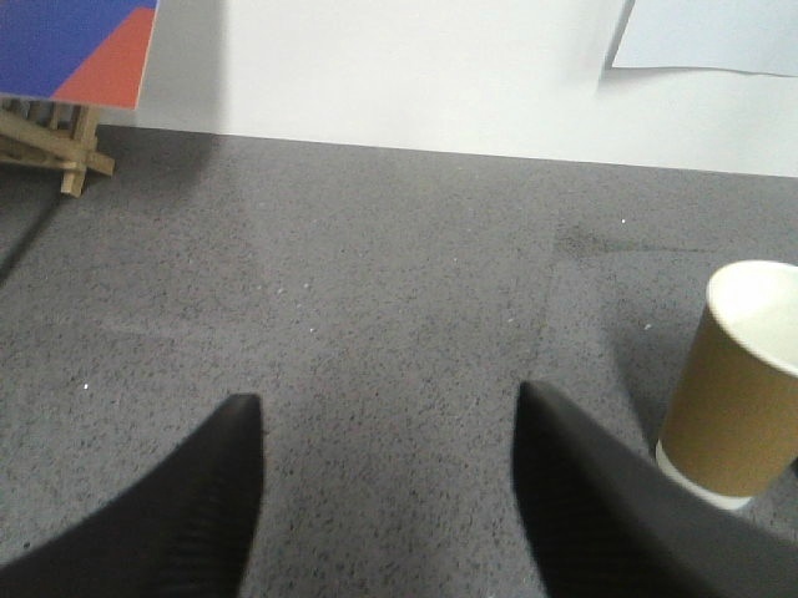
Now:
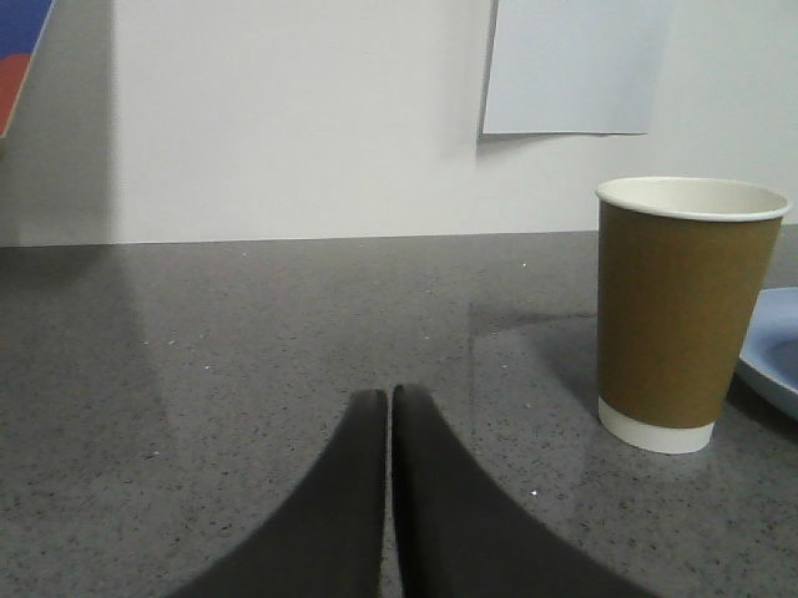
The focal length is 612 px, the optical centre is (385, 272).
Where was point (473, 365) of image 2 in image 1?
[549, 366]
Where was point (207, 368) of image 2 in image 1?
[311, 331]
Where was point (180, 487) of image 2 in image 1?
[291, 475]
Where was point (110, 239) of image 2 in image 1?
[218, 130]
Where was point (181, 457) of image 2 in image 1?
[291, 440]
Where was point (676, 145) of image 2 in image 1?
out of view
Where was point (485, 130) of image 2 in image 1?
[615, 63]
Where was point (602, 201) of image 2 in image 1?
[710, 302]
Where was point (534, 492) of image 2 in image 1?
hidden
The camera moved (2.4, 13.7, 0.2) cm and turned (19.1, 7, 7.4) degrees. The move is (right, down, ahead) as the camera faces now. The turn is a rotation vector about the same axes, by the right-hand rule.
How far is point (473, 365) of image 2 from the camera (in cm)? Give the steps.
Match in image 1: (549, 366)
Lens distortion: small
With the camera's turn undone = (549, 366) rotated by (-19.1, -7, -7.4) degrees = (509, 568)
Disparity in y = 568 - 365 = 203 px
Pixels from centre = 568 - 272 = 296 px
Depth = (focal length × move down - pixels from centre × move ahead) / disparity = (612 × 13.7 - 296 × 0.2) / 203 = (8384.4 - 59.2) / 203 = 8325.2 / 203 = 41.0 cm
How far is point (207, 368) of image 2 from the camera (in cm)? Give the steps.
Match in image 1: (311, 331)
Lens distortion: small
With the camera's turn undone = (311, 331) rotated by (-19.1, -7, -7.4) degrees = (245, 572)
Disparity in y = 572 - 368 = 204 px
Pixels from centre = 572 - 272 = 300 px
Depth = (focal length × move down - pixels from centre × move ahead) / disparity = (612 × 13.7 - 300 × 0.2) / 204 = (8384.4 - 60) / 204 = 8324.4 / 204 = 40.8 cm
